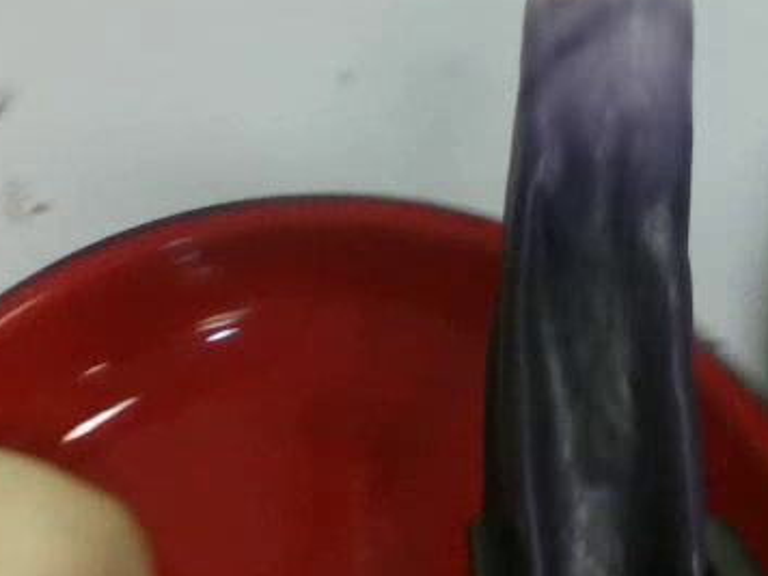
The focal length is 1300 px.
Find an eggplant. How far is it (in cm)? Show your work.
Pixel: (598, 376)
Opposite edges: (496, 317), (690, 309)
Size in the image = √((690 − 496)² + (317 − 309)²) = 194 px
True size ≈ 2.5 cm
Depth = focal length × true size ÷ size in the image = 1300 × 2.5 ÷ 194 = 16.8 cm
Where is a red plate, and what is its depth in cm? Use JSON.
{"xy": [275, 398], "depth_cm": 32.4}
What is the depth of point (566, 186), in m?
0.17
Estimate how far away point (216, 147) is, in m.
0.36
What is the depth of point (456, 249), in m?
0.30
